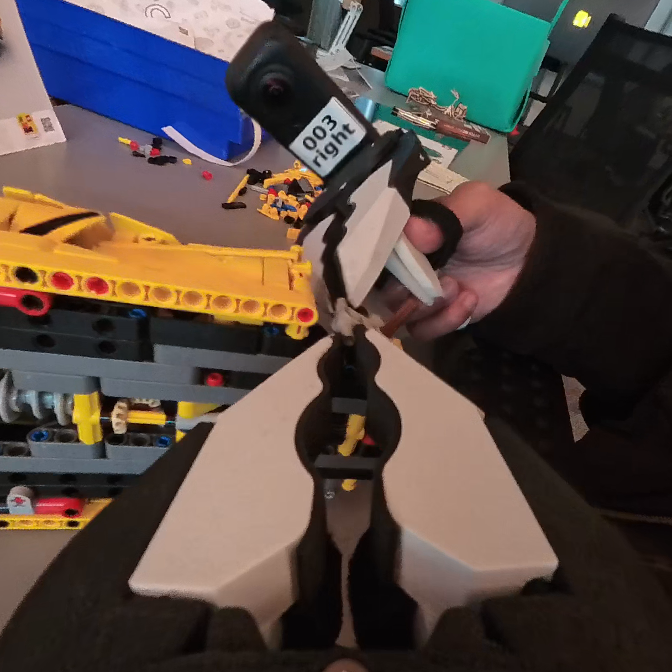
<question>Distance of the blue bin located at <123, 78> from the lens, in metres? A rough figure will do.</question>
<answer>Maybe 0.54 m.</answer>
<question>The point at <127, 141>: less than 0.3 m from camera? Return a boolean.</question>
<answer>false</answer>
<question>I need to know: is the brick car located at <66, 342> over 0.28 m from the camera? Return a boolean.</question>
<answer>false</answer>
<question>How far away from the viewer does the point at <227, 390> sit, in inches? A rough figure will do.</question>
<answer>Around 6 in.</answer>
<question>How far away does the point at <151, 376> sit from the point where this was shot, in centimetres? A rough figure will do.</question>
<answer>The point at <151, 376> sits about 14 cm away.</answer>
